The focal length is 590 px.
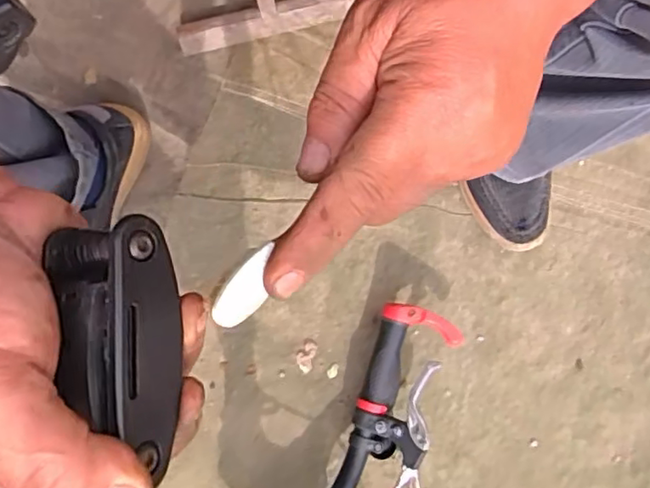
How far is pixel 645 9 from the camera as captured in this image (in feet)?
1.016

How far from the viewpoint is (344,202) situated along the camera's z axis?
7.48 inches

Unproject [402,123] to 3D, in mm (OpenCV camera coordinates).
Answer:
(26, -40, 187)

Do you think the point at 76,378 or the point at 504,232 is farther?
the point at 504,232

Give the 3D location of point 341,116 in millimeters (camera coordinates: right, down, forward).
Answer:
(7, -46, 206)

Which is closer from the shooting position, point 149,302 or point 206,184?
point 149,302

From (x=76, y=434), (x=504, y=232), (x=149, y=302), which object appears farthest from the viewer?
(x=504, y=232)

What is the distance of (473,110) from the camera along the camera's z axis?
0.621 feet

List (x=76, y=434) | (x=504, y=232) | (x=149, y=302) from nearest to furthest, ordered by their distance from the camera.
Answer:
(x=76, y=434)
(x=149, y=302)
(x=504, y=232)

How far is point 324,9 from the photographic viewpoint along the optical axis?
0.694 metres

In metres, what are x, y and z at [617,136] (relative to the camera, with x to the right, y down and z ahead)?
(0.239, -0.088, 0.451)

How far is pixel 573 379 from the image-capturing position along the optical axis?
651 millimetres

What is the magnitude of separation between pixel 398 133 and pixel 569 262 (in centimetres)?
54.6

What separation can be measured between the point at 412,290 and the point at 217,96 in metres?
0.329

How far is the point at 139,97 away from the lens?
28.02 inches

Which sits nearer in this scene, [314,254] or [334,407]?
[314,254]

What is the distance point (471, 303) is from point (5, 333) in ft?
1.832

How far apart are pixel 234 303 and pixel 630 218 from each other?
612 mm

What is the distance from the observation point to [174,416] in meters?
0.210

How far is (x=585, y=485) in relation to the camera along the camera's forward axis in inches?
25.37

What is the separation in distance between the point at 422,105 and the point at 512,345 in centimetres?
53.3

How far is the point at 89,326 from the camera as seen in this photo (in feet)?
0.648

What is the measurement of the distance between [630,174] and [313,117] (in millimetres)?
590
